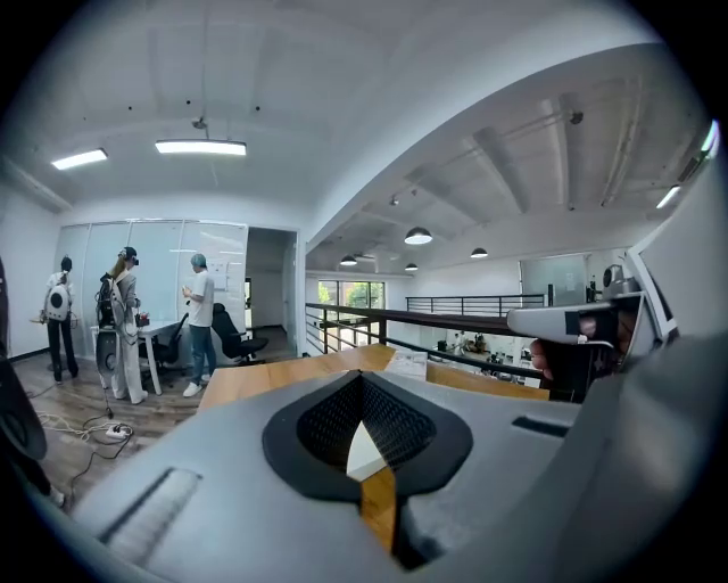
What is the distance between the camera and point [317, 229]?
That's 2.58 m.
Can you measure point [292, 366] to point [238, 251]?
I'd say 2.54 m.
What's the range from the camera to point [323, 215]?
It's about 2.39 m away.
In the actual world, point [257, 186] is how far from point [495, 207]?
Looks like 5.73 m.
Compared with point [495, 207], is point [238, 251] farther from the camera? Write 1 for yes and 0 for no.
0
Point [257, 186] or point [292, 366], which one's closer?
Point [292, 366].
